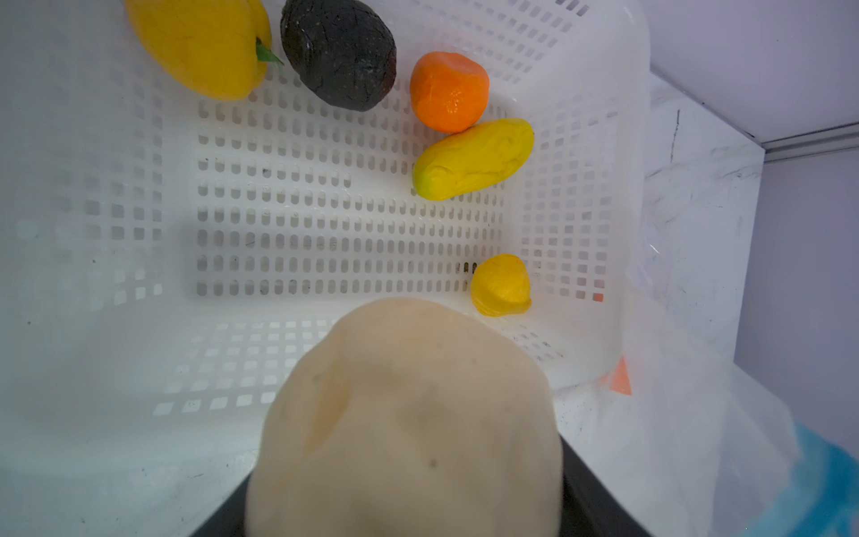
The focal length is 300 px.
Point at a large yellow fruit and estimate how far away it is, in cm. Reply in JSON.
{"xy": [481, 155], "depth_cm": 23.2}
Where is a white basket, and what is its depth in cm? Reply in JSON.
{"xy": [204, 224], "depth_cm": 20.6}
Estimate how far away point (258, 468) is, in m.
0.06
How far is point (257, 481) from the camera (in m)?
0.06
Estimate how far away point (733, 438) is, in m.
0.55
